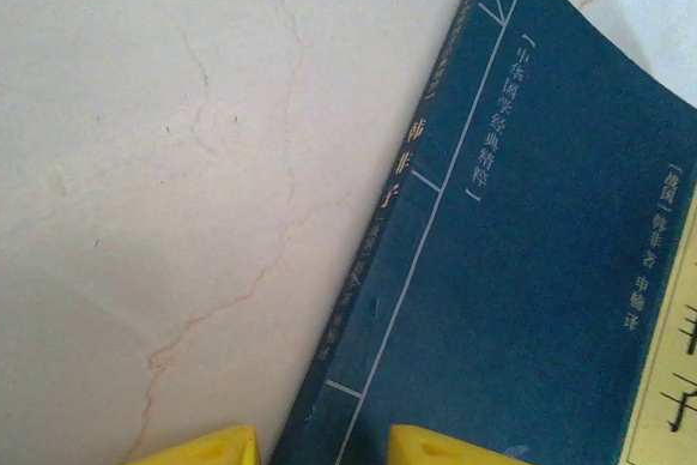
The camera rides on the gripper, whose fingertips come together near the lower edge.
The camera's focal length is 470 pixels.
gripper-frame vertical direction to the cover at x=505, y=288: up
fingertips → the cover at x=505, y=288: 2.3 inches
